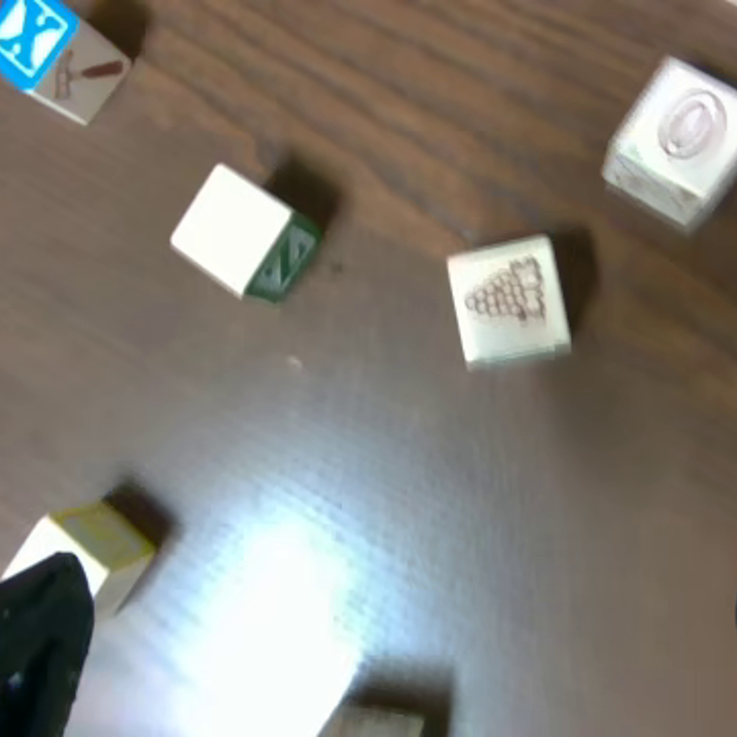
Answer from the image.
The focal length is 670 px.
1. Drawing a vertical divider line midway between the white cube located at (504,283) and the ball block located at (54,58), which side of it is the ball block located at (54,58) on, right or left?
left
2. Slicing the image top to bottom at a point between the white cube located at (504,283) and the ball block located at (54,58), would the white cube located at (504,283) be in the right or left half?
right
